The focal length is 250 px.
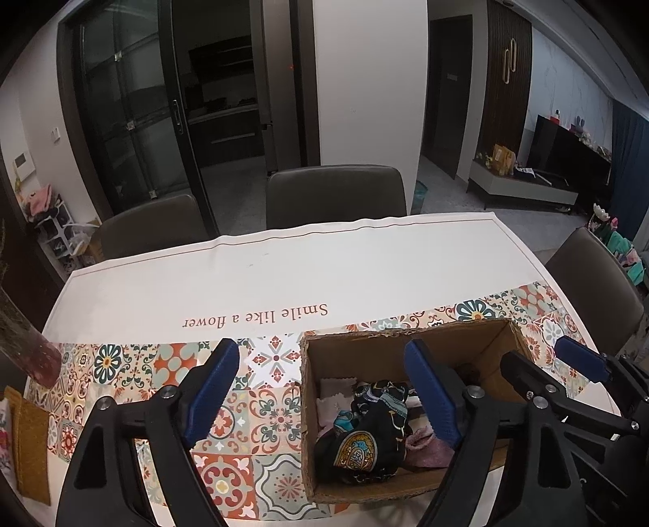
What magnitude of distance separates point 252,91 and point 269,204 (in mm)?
3158

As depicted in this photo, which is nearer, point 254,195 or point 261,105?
point 261,105

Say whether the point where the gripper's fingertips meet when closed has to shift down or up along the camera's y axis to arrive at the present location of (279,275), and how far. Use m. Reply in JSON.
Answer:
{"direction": "up", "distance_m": 0.035}

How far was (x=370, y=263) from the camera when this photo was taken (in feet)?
1.689

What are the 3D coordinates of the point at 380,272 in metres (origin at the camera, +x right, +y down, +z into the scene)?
(0.119, -0.007, 0.494)

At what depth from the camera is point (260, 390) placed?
33.3 cm

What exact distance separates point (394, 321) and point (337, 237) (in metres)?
0.253

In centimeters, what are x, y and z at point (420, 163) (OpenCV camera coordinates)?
(132.3, -150.0, 290.4)

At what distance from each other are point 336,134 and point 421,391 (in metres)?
1.349

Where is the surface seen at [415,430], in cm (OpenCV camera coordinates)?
(10.5, 17.5, 22.8)

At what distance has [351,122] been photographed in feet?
3.722

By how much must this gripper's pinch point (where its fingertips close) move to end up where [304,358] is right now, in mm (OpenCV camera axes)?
(-15, 37, 77)

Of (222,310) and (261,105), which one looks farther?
(261,105)

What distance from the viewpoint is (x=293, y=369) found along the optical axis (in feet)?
1.171

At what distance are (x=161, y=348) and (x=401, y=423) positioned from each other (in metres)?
0.416

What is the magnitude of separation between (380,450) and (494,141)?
2.902m

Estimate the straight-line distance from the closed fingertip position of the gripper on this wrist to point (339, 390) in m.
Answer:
0.194

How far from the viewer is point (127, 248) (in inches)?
22.75

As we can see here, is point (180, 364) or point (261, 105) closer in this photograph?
point (180, 364)

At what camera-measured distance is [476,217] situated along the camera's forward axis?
64.0 cm

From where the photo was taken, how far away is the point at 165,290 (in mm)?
481

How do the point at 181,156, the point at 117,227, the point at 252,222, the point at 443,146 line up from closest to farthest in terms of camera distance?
the point at 117,227 → the point at 181,156 → the point at 252,222 → the point at 443,146

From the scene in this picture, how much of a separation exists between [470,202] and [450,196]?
22.6 cm

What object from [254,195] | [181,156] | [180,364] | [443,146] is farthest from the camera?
[443,146]

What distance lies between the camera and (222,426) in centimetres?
29.1

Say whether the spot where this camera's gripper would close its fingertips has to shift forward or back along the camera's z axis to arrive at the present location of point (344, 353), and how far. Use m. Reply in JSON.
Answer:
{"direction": "forward", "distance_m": 0.111}

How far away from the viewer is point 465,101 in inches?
77.13
